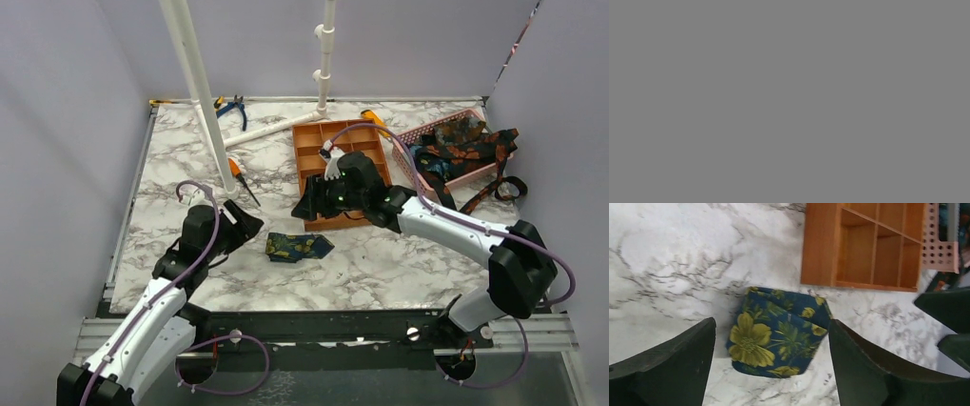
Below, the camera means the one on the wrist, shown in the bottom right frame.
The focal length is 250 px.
Question: Relative to my fingertips, how far to the side is the tray at pixel (822,212), in inches? A rough figure will do. Answer in a sentence.
Answer: The sideways correction needed to align the end effector with the tray at pixel (822,212) is 2 inches to the right.

Question: Would a 10 inches advance of the TCP along its approach vector fall short of the tray at pixel (822,212)?
Answer: No

